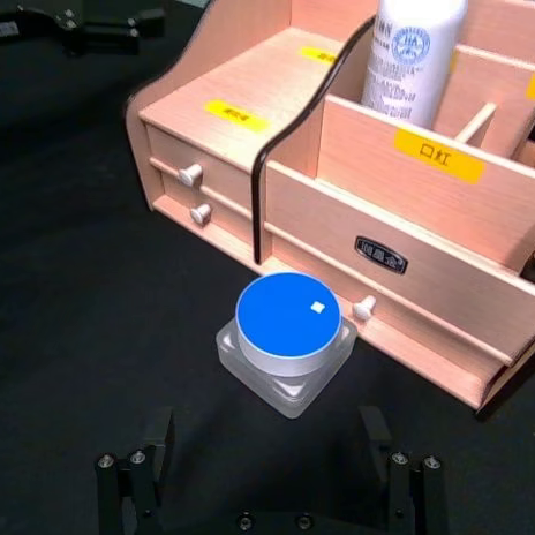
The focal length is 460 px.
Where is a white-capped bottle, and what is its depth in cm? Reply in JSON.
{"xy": [416, 31], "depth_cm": 22.3}
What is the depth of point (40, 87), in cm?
50.4
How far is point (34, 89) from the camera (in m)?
0.501
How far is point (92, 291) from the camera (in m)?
0.317
